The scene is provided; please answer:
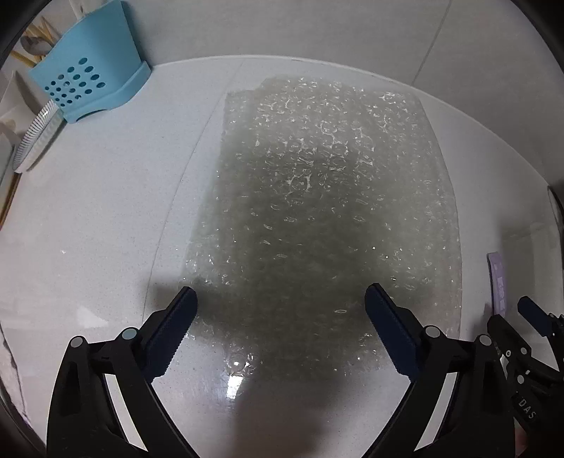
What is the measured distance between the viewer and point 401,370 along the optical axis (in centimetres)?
6.3

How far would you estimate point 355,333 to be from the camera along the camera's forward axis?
0.362ft

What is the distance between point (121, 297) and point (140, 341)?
0.08m

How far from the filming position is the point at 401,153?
0.473 ft

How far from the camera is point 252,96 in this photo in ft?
0.53

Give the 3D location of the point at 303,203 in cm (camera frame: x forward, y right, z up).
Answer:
(13.1, 1.5, 1.7)

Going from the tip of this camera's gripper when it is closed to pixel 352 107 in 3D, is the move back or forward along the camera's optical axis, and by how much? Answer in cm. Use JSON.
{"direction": "forward", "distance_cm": 2.6}

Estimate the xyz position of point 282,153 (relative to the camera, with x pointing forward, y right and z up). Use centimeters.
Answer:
(14.2, 0.2, 5.4)

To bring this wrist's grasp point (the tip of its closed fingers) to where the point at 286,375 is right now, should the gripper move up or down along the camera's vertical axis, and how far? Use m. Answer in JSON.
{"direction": "down", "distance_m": 0.047}

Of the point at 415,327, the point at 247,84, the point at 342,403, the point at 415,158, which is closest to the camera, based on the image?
the point at 415,327

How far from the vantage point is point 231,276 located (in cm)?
12.0

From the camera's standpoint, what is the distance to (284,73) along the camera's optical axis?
17.2cm

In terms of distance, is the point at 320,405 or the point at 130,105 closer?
the point at 320,405

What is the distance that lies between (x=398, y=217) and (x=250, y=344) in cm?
12.2

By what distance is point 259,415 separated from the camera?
3.77 inches

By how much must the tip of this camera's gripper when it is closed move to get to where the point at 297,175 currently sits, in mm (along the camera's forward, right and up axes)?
(6, 12, 71)

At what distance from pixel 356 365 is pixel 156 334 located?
10.7cm

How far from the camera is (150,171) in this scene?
14.1cm

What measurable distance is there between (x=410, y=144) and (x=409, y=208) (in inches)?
2.45

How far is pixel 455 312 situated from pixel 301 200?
140mm

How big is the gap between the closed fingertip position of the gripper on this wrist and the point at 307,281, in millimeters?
21

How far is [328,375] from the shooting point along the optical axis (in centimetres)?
10.4

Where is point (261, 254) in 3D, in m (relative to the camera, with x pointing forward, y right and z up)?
(0.123, -0.010, -0.013)

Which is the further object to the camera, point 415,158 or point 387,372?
point 415,158

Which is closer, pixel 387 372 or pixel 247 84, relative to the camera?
pixel 387 372

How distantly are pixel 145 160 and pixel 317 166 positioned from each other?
0.13 m

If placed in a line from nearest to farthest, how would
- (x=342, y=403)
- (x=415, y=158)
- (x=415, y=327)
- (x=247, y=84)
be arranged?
(x=415, y=327) < (x=342, y=403) < (x=415, y=158) < (x=247, y=84)
